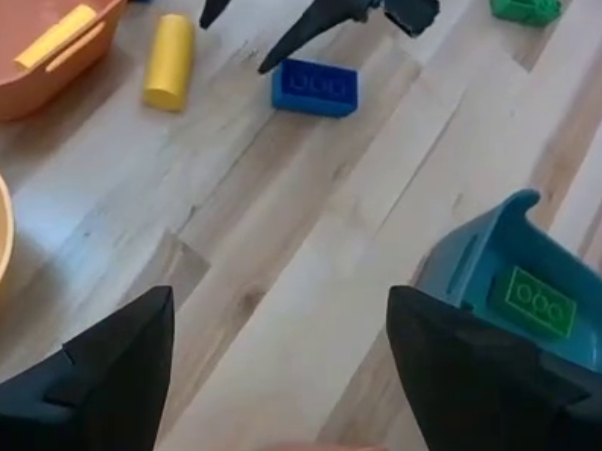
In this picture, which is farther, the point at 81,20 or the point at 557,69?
the point at 557,69

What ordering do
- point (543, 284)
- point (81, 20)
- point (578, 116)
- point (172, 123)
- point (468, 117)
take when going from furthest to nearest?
point (578, 116)
point (468, 117)
point (543, 284)
point (172, 123)
point (81, 20)

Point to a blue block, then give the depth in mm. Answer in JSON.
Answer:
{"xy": [283, 85], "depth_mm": 373}

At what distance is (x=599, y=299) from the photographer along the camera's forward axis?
0.426 meters

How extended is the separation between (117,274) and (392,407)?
0.221m

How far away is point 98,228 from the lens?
12.33 inches

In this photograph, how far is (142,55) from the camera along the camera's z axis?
351 mm

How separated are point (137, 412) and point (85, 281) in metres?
0.254

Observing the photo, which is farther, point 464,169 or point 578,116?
point 578,116

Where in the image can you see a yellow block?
(55, 34)

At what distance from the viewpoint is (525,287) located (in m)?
0.412

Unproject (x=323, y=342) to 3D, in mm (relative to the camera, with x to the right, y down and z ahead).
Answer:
(15, 84, 360)

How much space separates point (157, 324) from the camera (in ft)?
0.280

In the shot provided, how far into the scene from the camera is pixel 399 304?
0.331 feet

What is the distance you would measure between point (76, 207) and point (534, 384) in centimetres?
30.2

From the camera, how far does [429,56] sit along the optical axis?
0.460 m

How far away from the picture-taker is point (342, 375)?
361mm

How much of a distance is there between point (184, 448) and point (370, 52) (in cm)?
34.5

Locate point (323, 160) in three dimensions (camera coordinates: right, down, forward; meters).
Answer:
(0.016, -0.051, 0.393)
